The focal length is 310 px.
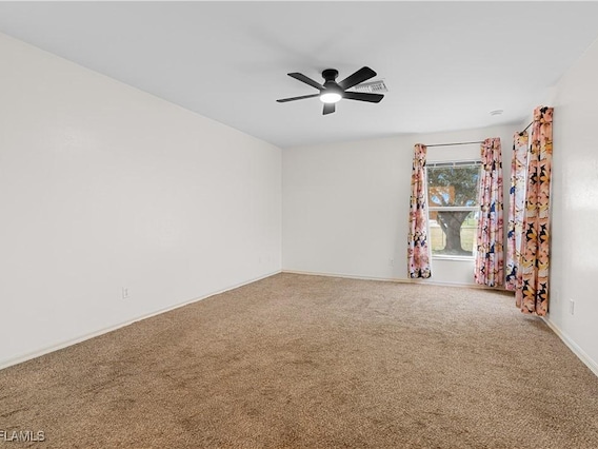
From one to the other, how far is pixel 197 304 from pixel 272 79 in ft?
9.19

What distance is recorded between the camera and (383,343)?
2.75 m

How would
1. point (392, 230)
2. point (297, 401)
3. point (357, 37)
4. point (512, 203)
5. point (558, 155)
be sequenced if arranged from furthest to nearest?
point (392, 230) → point (512, 203) → point (558, 155) → point (357, 37) → point (297, 401)

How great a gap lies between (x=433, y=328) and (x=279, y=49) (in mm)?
2931

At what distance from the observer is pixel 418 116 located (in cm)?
416

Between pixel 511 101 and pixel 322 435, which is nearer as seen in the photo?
pixel 322 435

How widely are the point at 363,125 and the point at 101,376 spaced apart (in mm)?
4190

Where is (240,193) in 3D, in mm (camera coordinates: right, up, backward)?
(-929, 497, -5035)

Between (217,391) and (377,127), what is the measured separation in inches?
159

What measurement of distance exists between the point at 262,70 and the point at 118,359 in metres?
2.72

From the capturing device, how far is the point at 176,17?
213cm

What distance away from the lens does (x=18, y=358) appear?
2451 millimetres

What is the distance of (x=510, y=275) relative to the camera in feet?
14.4

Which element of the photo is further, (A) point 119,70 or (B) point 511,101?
(B) point 511,101

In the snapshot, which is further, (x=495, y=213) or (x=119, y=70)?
(x=495, y=213)

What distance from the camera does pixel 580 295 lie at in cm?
244

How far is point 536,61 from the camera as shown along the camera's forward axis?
8.64 ft

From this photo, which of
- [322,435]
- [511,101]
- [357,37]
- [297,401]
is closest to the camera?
[322,435]

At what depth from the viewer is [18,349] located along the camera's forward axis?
2.46m

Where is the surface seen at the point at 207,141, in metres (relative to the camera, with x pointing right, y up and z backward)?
(-1.25, 1.14, -4.36)

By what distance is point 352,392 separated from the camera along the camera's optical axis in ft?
6.54

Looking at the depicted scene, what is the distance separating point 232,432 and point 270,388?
0.44m

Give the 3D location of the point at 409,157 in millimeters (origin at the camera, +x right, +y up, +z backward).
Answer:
(1855, 1124, -5192)
